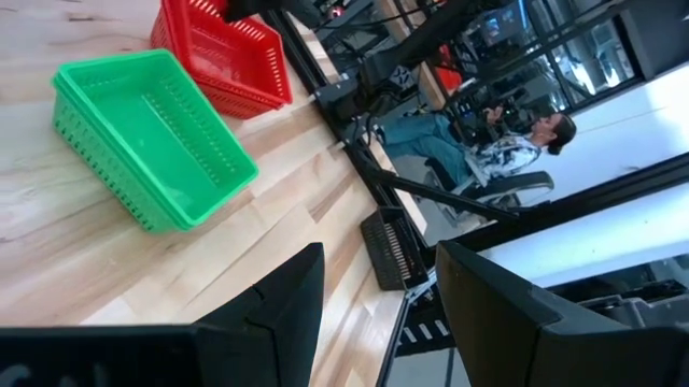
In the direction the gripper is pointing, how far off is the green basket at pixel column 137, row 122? 26.3 centimeters along the approach axis.
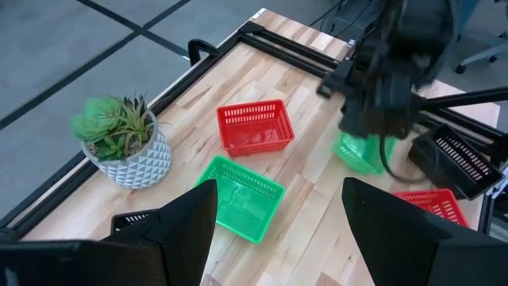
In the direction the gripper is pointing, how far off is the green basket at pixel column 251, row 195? 36.6 centimeters along the approach axis.
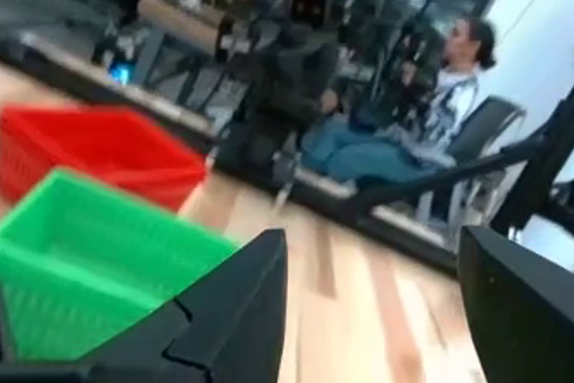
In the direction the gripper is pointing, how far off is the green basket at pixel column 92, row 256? 25.2 centimeters along the approach axis.
